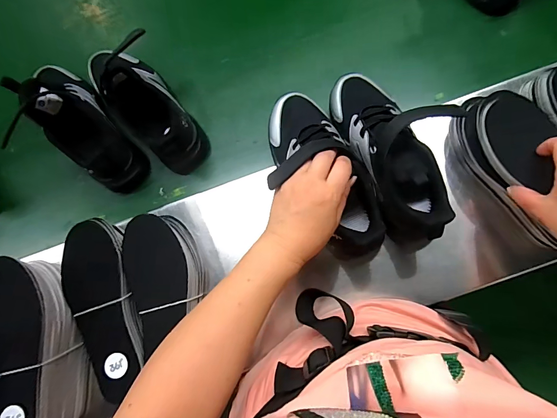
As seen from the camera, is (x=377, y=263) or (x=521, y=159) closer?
(x=521, y=159)

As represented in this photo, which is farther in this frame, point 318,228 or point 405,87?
point 405,87

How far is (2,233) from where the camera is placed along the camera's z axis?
0.514 m

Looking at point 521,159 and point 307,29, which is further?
point 307,29

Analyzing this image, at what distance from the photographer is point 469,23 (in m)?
0.497

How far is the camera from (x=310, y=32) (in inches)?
20.73

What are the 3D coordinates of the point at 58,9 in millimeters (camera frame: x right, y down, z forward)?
(-386, -349, 606)

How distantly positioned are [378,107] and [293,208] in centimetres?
17.6

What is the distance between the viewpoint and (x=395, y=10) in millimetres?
506

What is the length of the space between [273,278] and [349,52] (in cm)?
37.1

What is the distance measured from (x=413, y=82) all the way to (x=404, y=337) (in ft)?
1.204

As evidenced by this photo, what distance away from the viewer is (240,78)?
1.706 ft

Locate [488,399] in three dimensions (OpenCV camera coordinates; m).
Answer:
(0.128, 0.116, 0.206)

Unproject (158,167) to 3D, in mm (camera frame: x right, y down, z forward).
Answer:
(-172, -60, 494)

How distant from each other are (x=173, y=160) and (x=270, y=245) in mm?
225

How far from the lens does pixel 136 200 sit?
50.1 cm

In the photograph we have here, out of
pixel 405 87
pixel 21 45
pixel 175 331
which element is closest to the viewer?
pixel 175 331

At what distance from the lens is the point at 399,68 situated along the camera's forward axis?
1.624 feet

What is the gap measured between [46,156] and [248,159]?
0.994ft

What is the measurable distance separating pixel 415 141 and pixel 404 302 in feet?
0.603

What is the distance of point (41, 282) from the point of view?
1.270 feet

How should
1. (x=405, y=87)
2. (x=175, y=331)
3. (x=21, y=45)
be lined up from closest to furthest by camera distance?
(x=175, y=331)
(x=405, y=87)
(x=21, y=45)

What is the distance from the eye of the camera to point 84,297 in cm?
43.1
